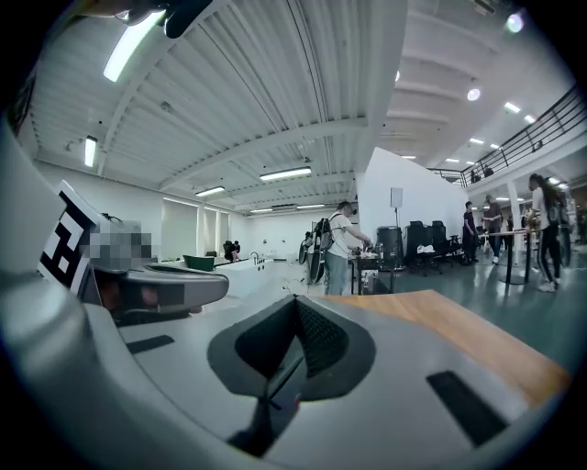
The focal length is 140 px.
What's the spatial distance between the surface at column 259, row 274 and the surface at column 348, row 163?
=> 348.7 cm
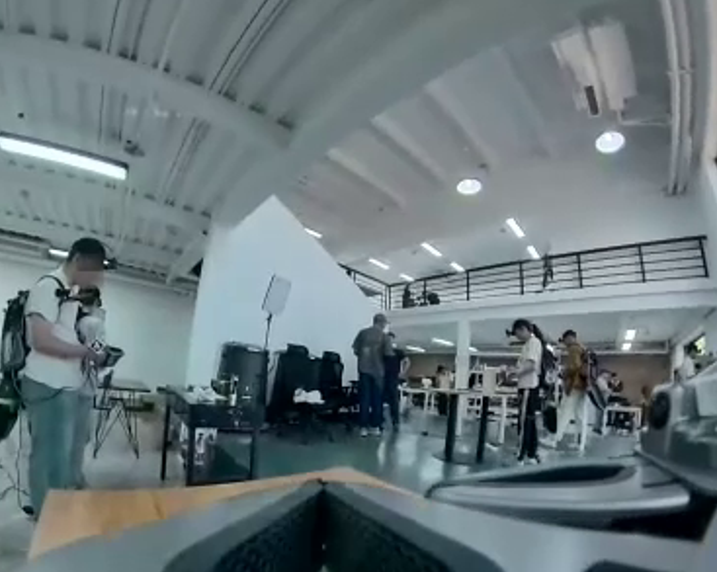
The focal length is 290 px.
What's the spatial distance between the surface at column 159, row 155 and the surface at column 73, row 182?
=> 137.1 cm
